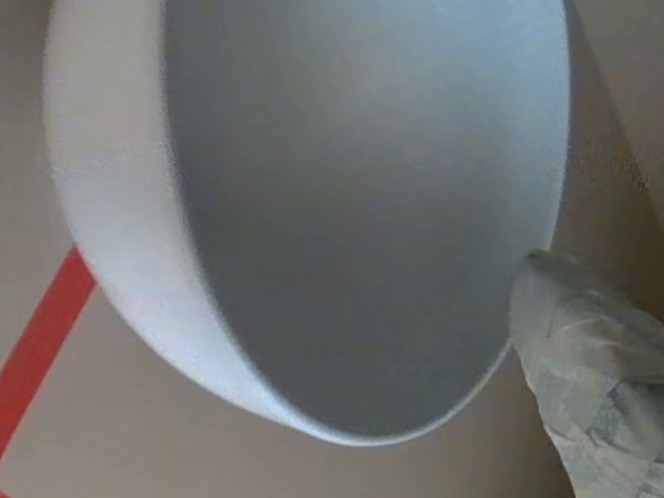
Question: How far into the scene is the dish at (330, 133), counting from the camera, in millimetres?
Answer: 176 millimetres.

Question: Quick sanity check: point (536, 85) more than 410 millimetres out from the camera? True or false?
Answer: False.

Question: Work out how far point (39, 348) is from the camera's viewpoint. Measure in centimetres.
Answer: Maybe 15.5 centimetres.

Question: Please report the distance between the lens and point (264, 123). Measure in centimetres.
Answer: Close to 16.7 centimetres.

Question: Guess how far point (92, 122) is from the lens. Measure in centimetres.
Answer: Close to 11.1 centimetres.

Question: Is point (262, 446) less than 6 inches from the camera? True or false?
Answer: False.

